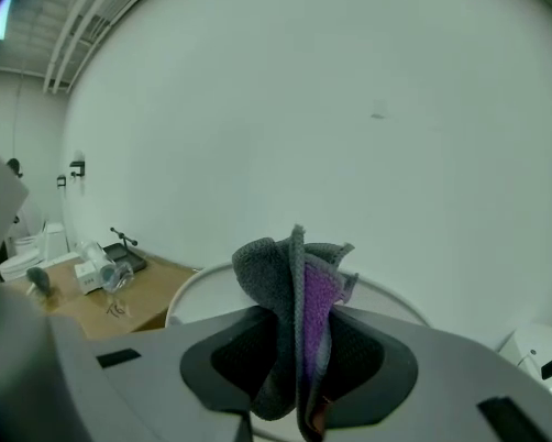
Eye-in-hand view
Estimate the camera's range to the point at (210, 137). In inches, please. About 15.1 in.
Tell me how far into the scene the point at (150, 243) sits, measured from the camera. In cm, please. Close to 51.6 cm.
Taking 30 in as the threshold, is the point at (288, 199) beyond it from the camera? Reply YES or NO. NO
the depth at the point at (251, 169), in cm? 35.7 cm, roughly.
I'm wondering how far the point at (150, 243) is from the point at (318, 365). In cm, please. It comes to 63.6 cm.
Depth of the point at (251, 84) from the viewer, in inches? Somewhere near 13.1 in.
